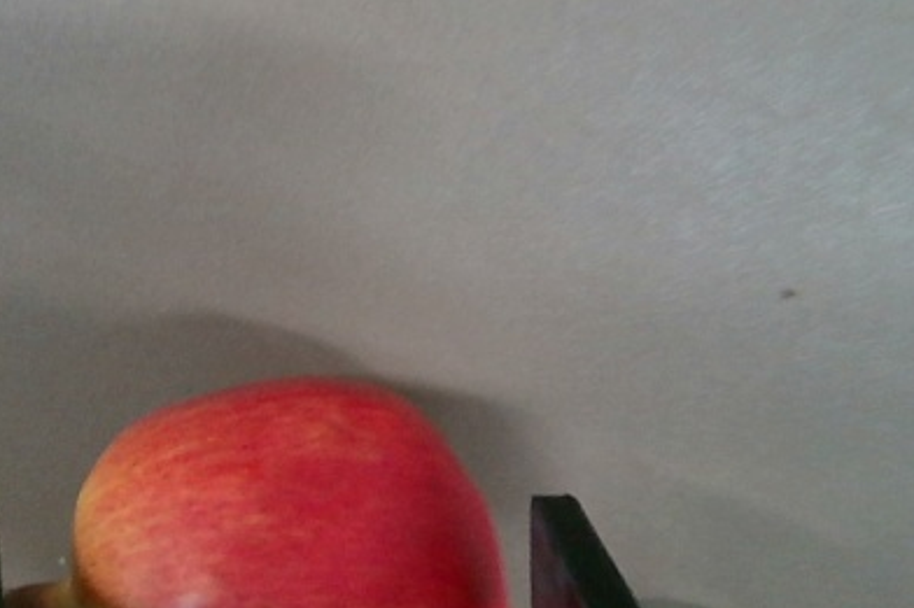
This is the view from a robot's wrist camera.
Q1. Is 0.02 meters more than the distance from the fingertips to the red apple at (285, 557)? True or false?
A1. False.

